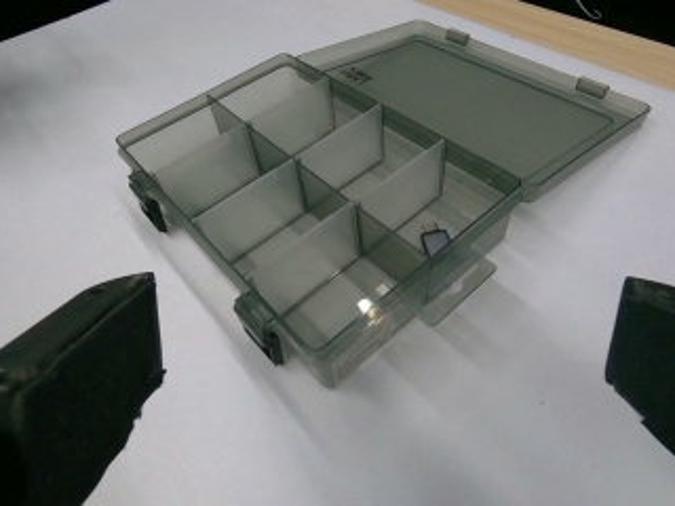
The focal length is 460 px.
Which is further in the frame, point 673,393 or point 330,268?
point 330,268

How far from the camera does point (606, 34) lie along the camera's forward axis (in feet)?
1.292

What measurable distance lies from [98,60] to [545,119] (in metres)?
0.405

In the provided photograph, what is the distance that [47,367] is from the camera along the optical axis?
57 mm

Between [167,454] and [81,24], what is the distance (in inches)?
19.47

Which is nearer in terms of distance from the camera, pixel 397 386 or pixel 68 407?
pixel 68 407

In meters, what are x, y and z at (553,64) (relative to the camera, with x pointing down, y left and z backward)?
(-0.144, -0.164, -0.347)

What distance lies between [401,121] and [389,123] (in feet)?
0.038

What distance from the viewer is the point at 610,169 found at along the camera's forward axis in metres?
0.271

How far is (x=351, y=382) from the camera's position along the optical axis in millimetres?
208

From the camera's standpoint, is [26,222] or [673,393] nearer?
[673,393]

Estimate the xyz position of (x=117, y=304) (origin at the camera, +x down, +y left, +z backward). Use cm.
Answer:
(0.8, 3.5, -7.3)

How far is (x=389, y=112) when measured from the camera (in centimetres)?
26.5

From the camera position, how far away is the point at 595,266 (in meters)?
0.231

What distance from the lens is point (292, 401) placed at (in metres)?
0.206

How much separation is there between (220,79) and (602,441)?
0.366m

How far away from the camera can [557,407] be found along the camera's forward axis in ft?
0.627

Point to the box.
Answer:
[313,211]
